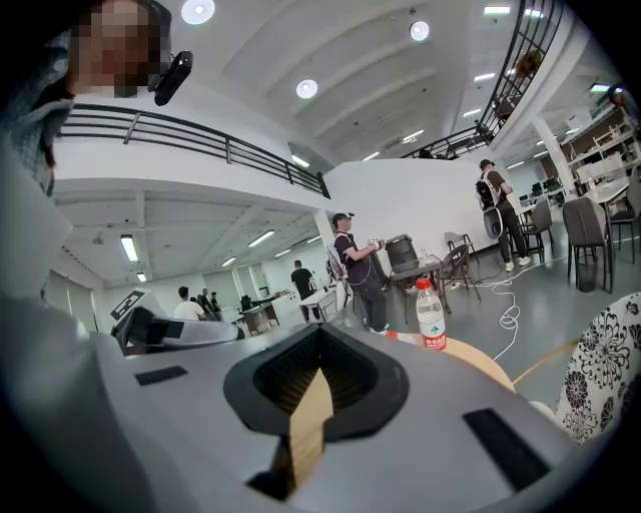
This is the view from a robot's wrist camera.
Query: What's the depth to point (406, 251), in feet?
Result: about 8.8 feet
Query: Give the range difference of point (348, 127) relative to point (379, 324). (in feet)
Result: about 10.7 feet
Query: If you measured from the camera, would point (246, 152) or point (430, 322) be closer?
Result: point (430, 322)
Query: Which is farther out, point (425, 327) or point (413, 124)?
Result: point (413, 124)
